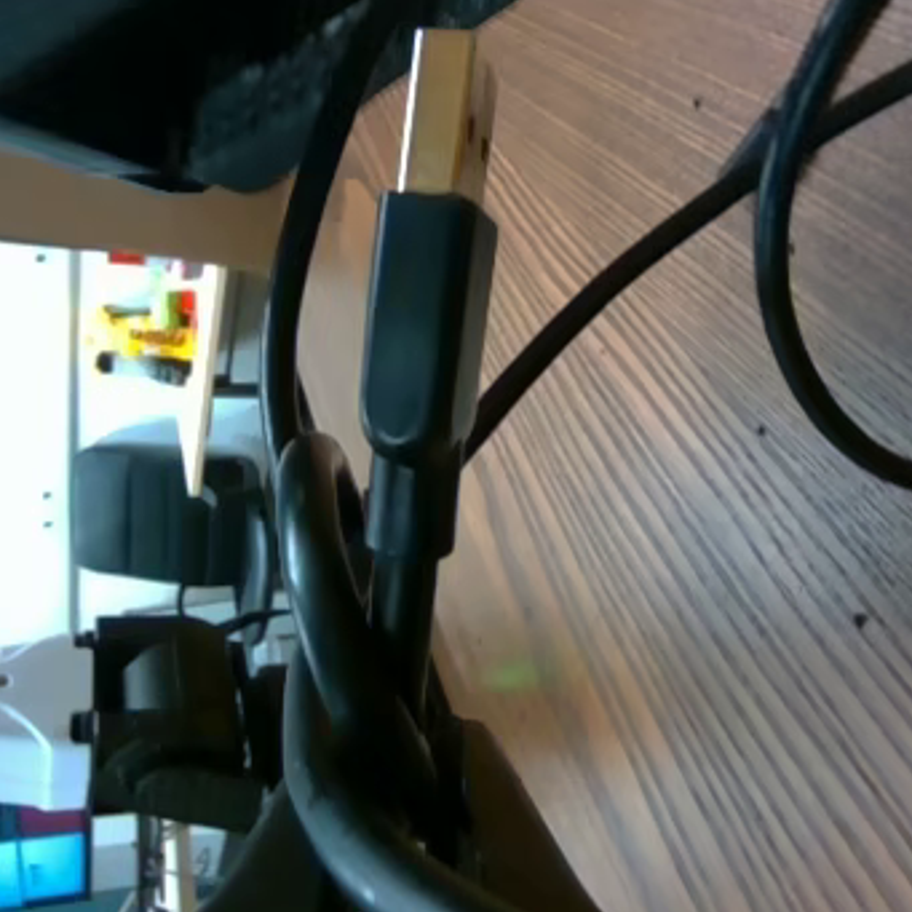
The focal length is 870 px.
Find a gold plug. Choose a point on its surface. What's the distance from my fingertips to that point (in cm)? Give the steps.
Where the fingertips would meet: pixel (406, 763), depth ≈ 9.5 cm
Gold plug: pixel (450, 100), depth ≈ 8.5 cm
Ahead = object depth - fingertip depth = 8.5 - 9.5 = -1.0 cm
Right of the fingertips ≈ 0.4 cm
Down from the fingertips ≈ -6.9 cm
Distance = √(ahead² + right² + down²) = √((-1.0)² + 0.4² + (-6.9)²) = 7.0 cm
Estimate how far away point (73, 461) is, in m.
2.658
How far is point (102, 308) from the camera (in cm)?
218.3
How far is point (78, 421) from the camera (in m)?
2.636
